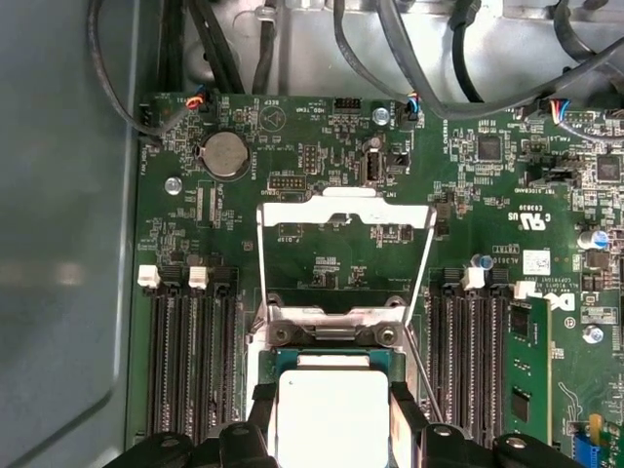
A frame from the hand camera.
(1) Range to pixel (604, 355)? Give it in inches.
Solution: 7.0
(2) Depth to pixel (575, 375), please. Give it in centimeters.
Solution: 17.7
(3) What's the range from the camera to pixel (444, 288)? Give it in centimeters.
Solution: 17.2
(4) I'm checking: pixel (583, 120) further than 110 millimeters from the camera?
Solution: Yep.
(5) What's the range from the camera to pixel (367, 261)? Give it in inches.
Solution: 7.0
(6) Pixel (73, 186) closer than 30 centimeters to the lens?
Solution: Yep.
